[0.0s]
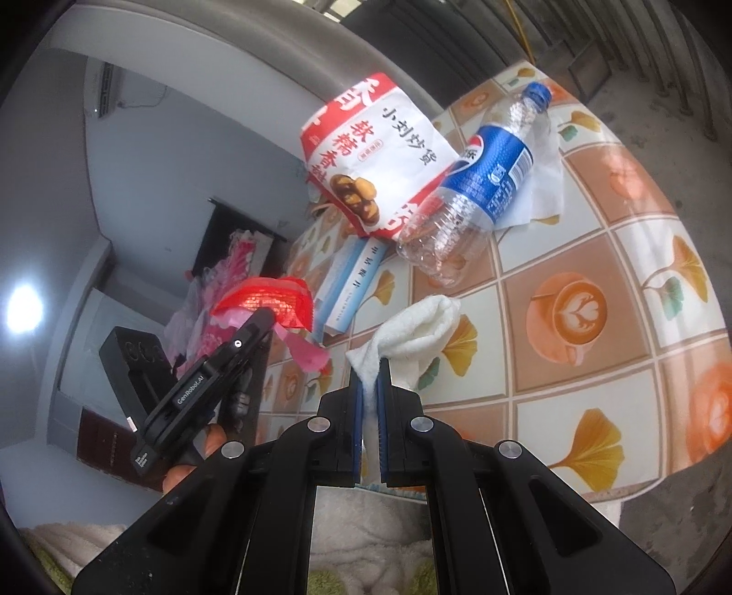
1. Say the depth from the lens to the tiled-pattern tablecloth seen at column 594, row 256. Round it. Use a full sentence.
The distance between the lens and the tiled-pattern tablecloth seen at column 594, row 256 is 0.14 m.
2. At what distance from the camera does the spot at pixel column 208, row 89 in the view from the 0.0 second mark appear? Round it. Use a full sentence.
The distance from the camera to the spot at pixel column 208, row 89 in the view from the 0.0 second mark is 0.77 m.
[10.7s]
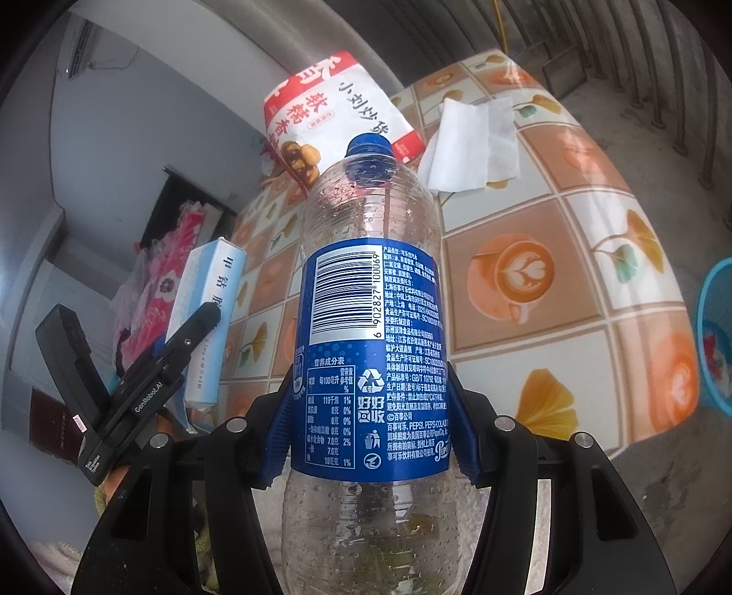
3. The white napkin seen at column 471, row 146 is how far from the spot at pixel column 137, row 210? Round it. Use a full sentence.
From the spot at pixel column 137, row 210 to the white napkin seen at column 471, row 146 it is 3.38 m.
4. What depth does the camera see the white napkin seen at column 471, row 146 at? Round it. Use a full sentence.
Measured from the camera, the white napkin seen at column 471, row 146 is 0.23 m away.
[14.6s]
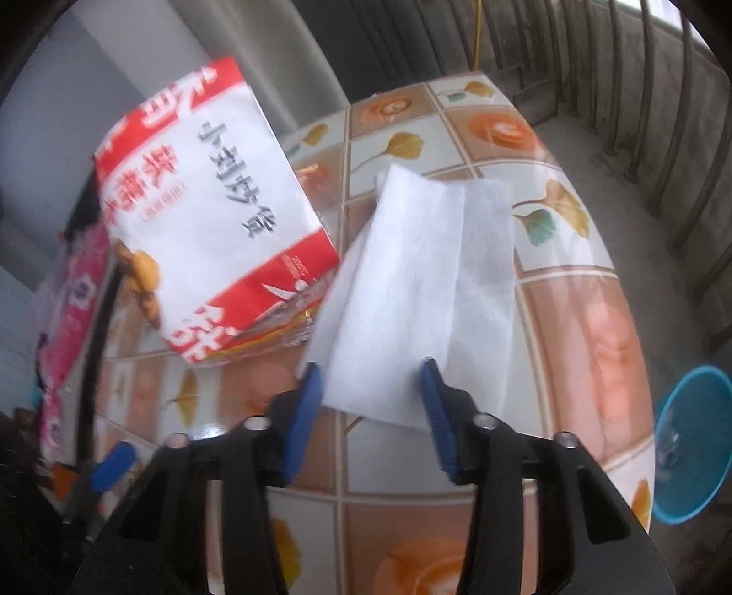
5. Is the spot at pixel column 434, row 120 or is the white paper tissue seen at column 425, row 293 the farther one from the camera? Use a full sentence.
Of the spot at pixel column 434, row 120 and the white paper tissue seen at column 425, row 293, the camera is farther from the spot at pixel column 434, row 120.
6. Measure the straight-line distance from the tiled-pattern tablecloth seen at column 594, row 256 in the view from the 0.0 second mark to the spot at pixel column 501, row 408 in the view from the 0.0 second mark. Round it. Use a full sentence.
distance from the tiled-pattern tablecloth seen at column 594, row 256 in the view from the 0.0 second mark to the spot at pixel column 501, row 408 in the view from the 0.0 second mark is roughly 0.12 m
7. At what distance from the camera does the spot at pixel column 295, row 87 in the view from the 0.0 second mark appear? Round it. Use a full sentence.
From where the picture was taken, the spot at pixel column 295, row 87 in the view from the 0.0 second mark is about 0.77 m away.
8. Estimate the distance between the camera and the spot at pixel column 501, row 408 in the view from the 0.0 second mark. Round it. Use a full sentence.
In camera coordinates, the spot at pixel column 501, row 408 in the view from the 0.0 second mark has a depth of 0.16 m.
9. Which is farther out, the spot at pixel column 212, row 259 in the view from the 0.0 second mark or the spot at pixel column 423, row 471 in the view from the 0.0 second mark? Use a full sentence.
Between the spot at pixel column 212, row 259 in the view from the 0.0 second mark and the spot at pixel column 423, row 471 in the view from the 0.0 second mark, the one lying at greater depth is the spot at pixel column 212, row 259 in the view from the 0.0 second mark.
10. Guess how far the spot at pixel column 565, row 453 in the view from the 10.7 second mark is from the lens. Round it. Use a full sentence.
The camera is separated from the spot at pixel column 565, row 453 in the view from the 10.7 second mark by 0.06 m.
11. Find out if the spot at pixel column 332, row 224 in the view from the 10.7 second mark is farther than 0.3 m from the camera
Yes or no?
No.
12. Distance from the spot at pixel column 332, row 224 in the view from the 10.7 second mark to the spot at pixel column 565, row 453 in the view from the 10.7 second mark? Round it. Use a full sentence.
Between the spot at pixel column 565, row 453 in the view from the 10.7 second mark and the spot at pixel column 332, row 224 in the view from the 10.7 second mark, the distance is 0.12 m.
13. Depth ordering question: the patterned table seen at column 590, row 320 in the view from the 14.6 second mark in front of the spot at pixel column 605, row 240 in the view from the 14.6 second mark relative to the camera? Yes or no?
Yes.
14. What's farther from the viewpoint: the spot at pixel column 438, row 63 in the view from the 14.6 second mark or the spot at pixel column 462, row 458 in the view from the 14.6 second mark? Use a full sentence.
Between the spot at pixel column 438, row 63 in the view from the 14.6 second mark and the spot at pixel column 462, row 458 in the view from the 14.6 second mark, the object deeper in the scene is the spot at pixel column 438, row 63 in the view from the 14.6 second mark.
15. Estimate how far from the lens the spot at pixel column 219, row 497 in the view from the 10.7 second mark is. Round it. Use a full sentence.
Measured from the camera, the spot at pixel column 219, row 497 in the view from the 10.7 second mark is 0.05 m away.
